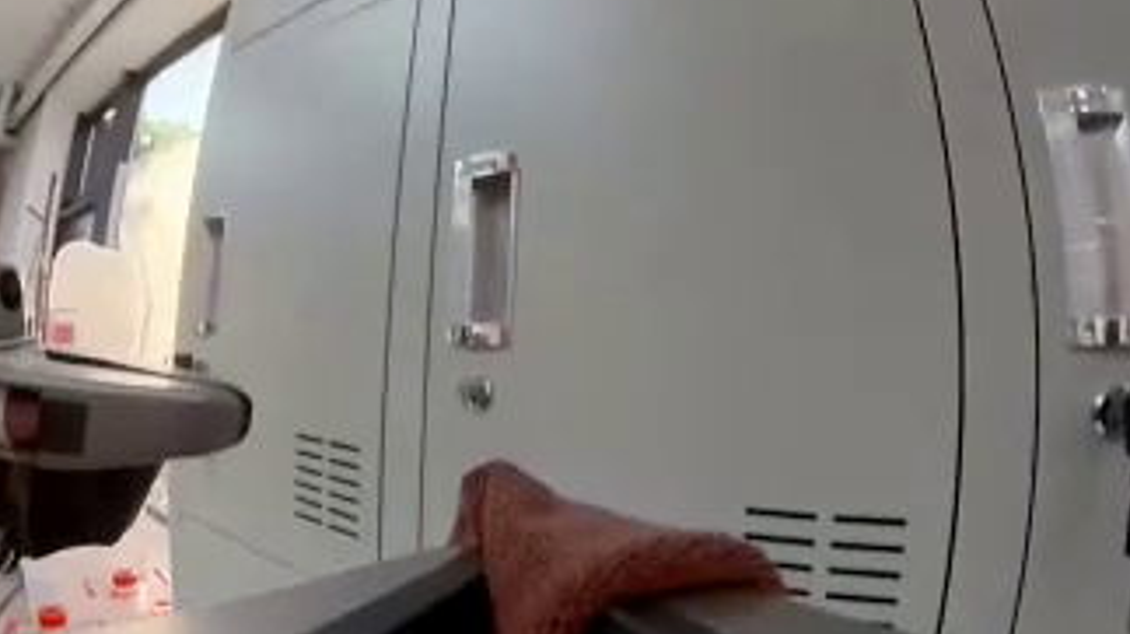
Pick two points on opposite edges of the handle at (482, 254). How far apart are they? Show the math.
Actual size ~ 11.0 cm
Edges: (480, 348), (486, 152)
Size in the image = sqrt((486 - 480)**2 + (348 - 152)**2) = 196 px
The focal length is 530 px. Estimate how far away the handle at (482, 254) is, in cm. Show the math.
Distance = focal length * actual size / size in the image = 530 * 11.0 / 196 = 29.7 cm
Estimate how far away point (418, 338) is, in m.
0.304
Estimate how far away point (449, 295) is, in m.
0.296
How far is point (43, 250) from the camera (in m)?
1.698
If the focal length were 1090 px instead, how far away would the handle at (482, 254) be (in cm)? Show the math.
Distance = focal length * actual size / size in the image = 1090 * 11.0 / 196 = 61.2 cm
